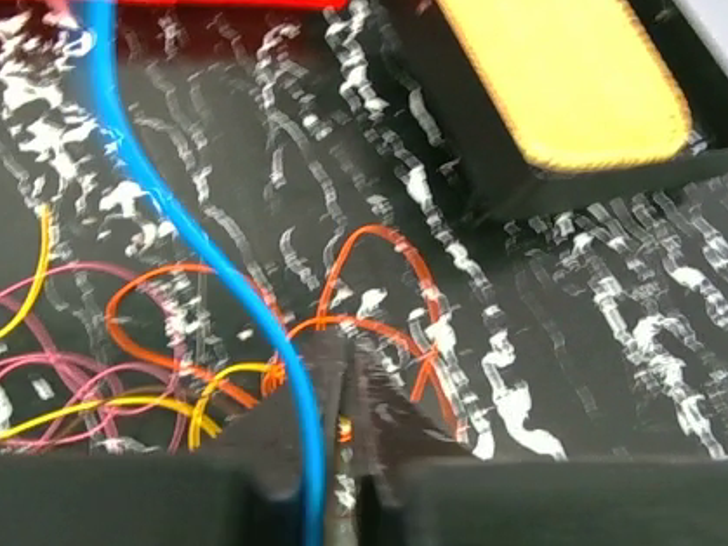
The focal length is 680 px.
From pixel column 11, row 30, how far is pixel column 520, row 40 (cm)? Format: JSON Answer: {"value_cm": 33.4}
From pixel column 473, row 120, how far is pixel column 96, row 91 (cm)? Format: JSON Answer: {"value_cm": 23.5}
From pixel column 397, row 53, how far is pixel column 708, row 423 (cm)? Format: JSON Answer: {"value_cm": 35.2}
